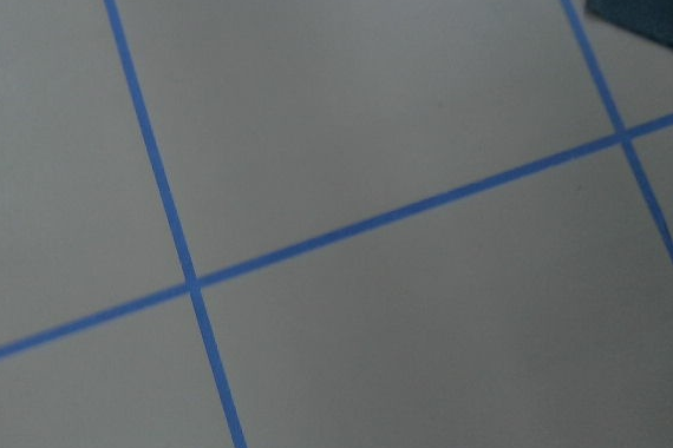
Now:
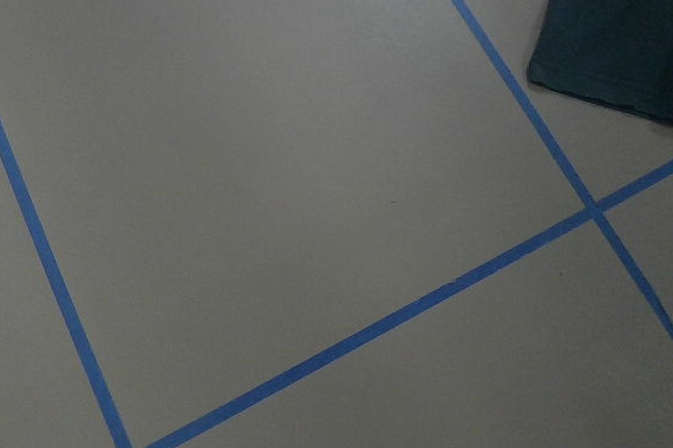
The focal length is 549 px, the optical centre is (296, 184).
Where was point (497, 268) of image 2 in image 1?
[522, 174]
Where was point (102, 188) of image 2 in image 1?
[190, 61]
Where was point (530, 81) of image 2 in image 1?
[587, 10]
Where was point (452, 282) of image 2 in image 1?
[480, 180]
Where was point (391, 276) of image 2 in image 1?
[426, 168]
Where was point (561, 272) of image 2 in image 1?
[580, 186]
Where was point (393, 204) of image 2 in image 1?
[439, 107]
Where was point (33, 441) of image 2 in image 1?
[120, 255]
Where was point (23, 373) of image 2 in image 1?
[115, 202]
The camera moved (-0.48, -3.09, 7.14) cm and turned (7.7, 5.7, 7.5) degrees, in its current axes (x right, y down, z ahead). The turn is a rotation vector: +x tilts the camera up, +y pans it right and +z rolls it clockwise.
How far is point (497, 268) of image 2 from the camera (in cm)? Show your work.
Match in image 1: (522, 174)
Lens distortion: small
With the camera's turn undone = (522, 174) rotated by (-7.7, -5.7, -7.5) degrees = (463, 222)
Parallax in y = 222 - 268 = -46 px
Pixels from centre = 222 - 184 = 38 px
Depth = (focal length * move down - pixels from centre * move ahead) / parallax = (549 * (-3.09) - 38 * 7.14) / (-46) = (-1696.41 - 271.32) / (-46) = -1967.73 / (-46) = 42.8 cm
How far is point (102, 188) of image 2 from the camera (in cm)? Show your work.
Match in image 1: (190, 61)
Lens distortion: small
With the camera's turn undone = (190, 61) rotated by (-7.7, -5.7, -7.5) degrees = (124, 153)
Parallax in y = 153 - 188 = -35 px
Pixels from centre = 153 - 184 = -31 px
Depth = (focal length * move down - pixels from centre * move ahead) / parallax = (549 * (-3.09) - (-31) * 7.14) / (-35) = (-1696.41 - (-221.34)) / (-35) = -1475.07 / (-35) = 42.1 cm
